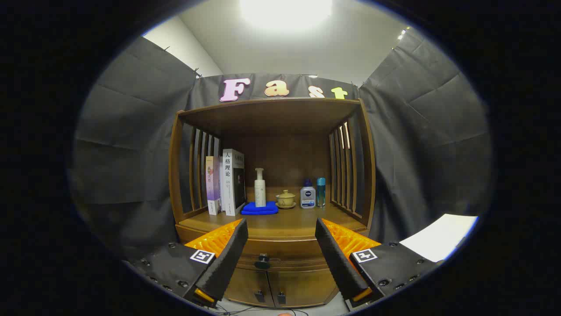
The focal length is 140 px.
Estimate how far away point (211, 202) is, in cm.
43.8
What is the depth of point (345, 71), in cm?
171.7
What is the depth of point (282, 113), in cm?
41.7
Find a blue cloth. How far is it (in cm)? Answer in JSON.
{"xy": [269, 209], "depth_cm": 49.0}
